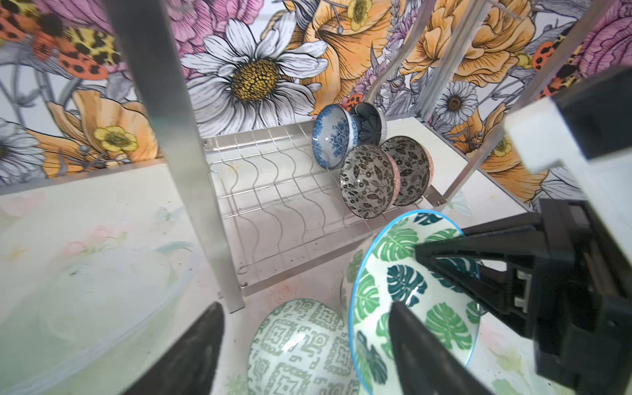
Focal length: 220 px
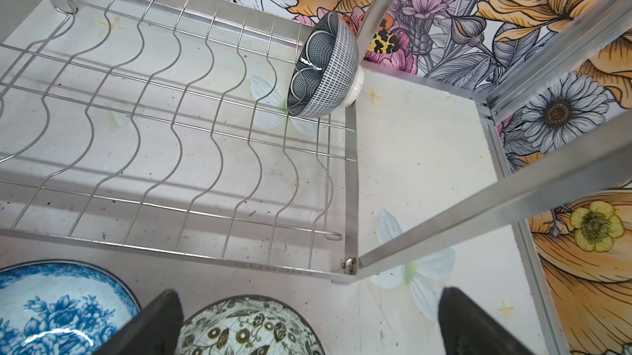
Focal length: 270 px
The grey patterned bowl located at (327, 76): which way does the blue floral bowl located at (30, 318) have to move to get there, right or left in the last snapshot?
Right

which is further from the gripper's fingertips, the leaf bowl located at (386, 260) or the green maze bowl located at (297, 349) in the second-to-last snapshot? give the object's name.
The green maze bowl

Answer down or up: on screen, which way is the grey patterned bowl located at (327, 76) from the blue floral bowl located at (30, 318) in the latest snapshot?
Up

